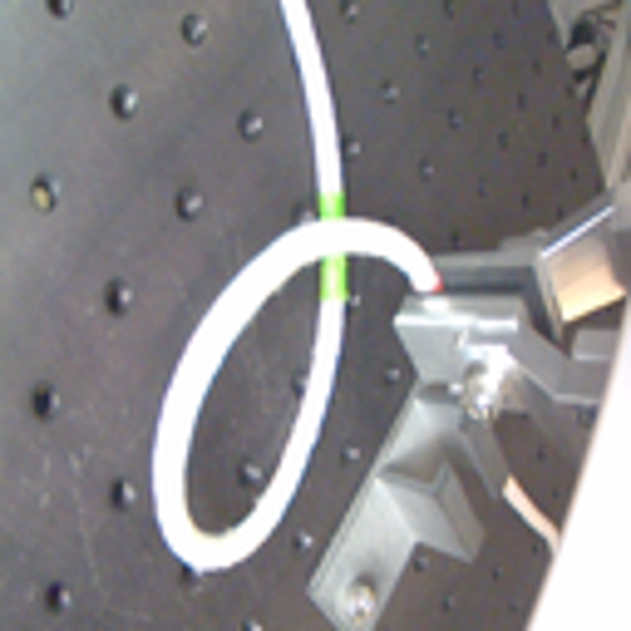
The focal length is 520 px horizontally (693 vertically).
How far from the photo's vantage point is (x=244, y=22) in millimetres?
130

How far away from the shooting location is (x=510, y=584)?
0.697 ft

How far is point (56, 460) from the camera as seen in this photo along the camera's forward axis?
0.339 ft

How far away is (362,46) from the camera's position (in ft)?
0.510

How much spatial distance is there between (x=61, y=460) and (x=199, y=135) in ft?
0.219

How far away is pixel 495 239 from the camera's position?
0.653 ft

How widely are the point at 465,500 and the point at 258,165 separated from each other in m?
0.093

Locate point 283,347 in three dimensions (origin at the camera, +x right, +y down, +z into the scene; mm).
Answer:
(-7, 7, 139)

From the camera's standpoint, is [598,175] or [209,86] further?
[598,175]

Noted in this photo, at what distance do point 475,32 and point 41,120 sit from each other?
0.166 m

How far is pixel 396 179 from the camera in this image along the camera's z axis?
0.165m

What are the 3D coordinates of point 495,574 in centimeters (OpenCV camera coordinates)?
(8.1, 8.6, 20.8)

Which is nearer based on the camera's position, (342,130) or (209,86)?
(209,86)

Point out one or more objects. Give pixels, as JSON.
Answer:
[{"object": "cable", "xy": [199, 362]}]

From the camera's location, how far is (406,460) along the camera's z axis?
0.520 ft

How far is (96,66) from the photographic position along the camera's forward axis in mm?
107

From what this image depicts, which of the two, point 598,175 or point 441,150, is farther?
point 598,175

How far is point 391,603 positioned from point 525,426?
91 millimetres
